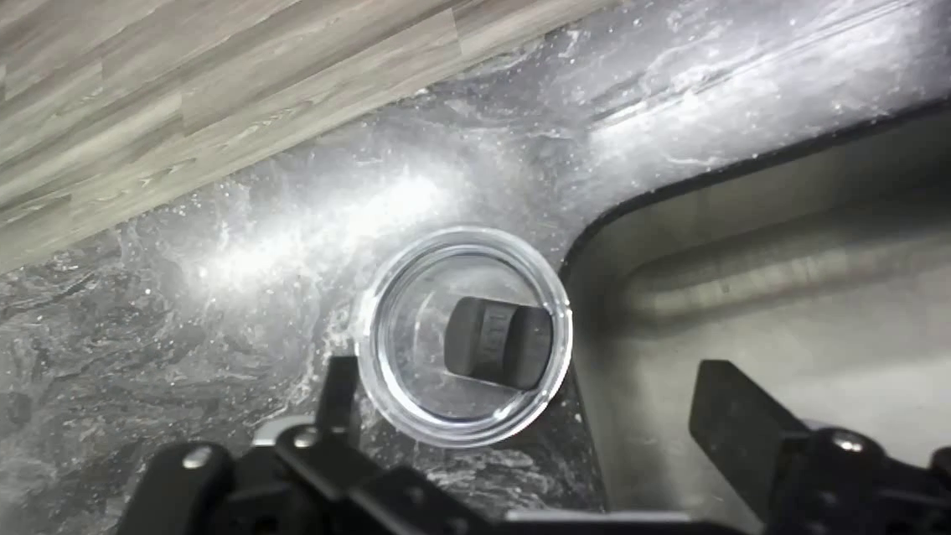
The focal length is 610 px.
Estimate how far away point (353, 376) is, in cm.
14.3
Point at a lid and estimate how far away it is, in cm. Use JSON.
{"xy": [417, 336], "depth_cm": 26.5}
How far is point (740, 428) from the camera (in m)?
0.139
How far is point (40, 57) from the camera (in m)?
1.861
